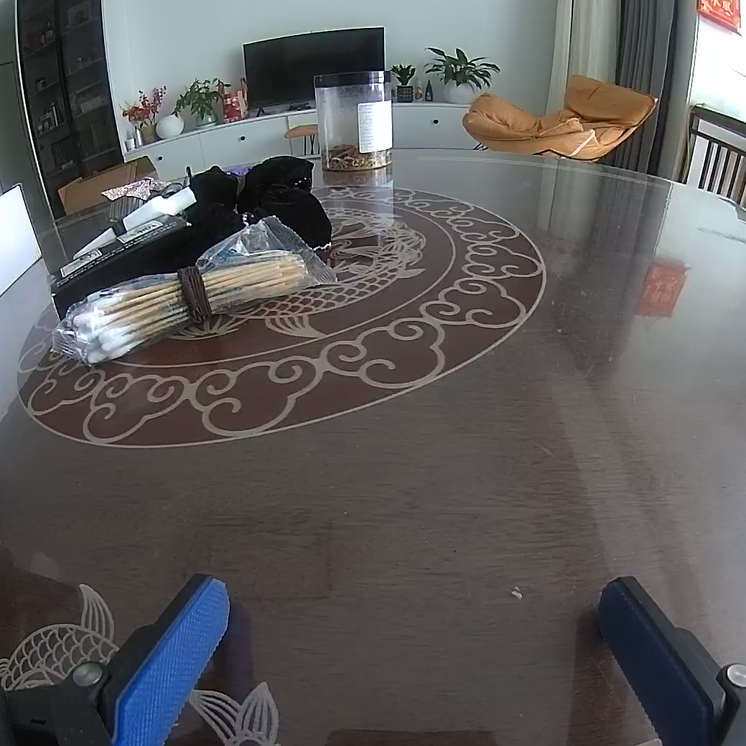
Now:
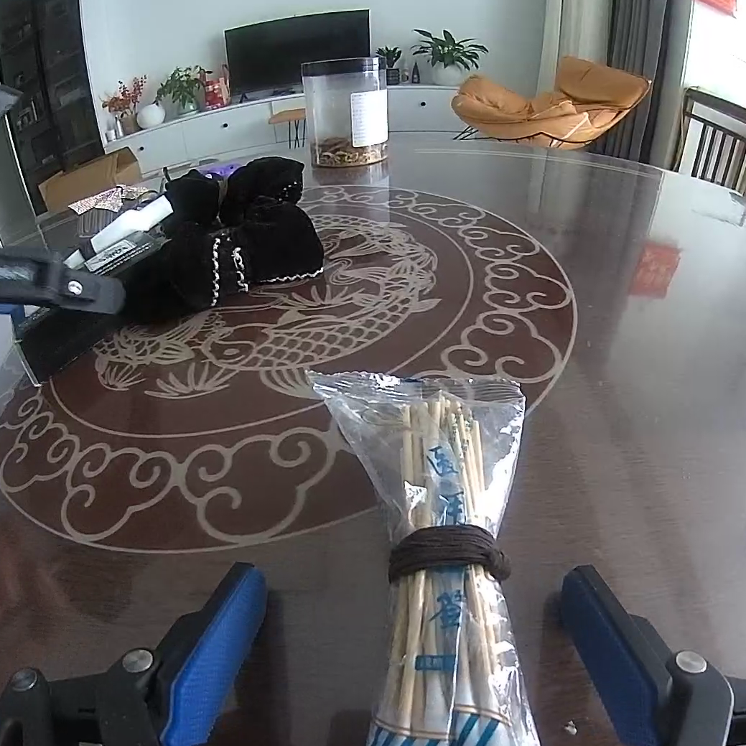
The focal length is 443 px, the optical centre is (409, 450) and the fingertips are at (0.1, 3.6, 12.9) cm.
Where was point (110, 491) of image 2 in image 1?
[129, 406]
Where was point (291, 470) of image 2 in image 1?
[285, 385]
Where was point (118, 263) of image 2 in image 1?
[147, 237]
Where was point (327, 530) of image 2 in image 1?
[311, 425]
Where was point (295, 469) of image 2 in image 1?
[288, 384]
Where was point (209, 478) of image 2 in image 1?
[215, 392]
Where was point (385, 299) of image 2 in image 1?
[376, 269]
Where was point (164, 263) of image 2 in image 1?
[187, 237]
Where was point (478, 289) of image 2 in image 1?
[458, 262]
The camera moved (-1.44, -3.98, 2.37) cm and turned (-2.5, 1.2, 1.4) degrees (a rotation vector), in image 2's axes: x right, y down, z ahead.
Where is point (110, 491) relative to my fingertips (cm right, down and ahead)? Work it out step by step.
Match in image 1: (129, 406)
Lens distortion: too large to triangulate
Estimated depth: about 14.1 cm
Right of the camera: about -11.4 cm
Down from the camera: about 1.6 cm
Offset = (right, down, depth) - fingertips = (-11.4, 1.6, 14.1) - (0.1, 3.6, 12.9) = (-11.5, -2.0, 1.2) cm
Would the fingertips close on that exact spot? no
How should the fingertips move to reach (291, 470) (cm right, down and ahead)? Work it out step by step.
Match in image 1: (285, 385)
Lens distortion: small
Without the rotation = (285, 385) rotated by (2.5, -1.2, -1.4) degrees = (272, 368)
Disparity in y = 368 - 470 = -102 px
Pixels from centre = 368 - 450 = -82 px
Depth = (focal length * move down - pixels from centre * move ahead) / disparity = (443 * (-3.98) - (-82) * 2.37) / (-102) = (-1763.14 - (-194.34)) / (-102) = -1568.8 / (-102) = 15.4 cm
Right of the camera = (x - centre x) * depth / focal length = (291 - 409) * 15.4 / 443 = -4.1 cm
Down from the camera = (y - centre y) * depth / focal length = (470 - 450) * 15.4 / 443 = 0.7 cm
Offset = (right, down, depth) - fingertips = (-4.1, 0.7, 15.4) - (0.1, 3.6, 12.9) = (-4.2, -2.9, 2.5) cm
Would the fingertips close on that exact spot? no
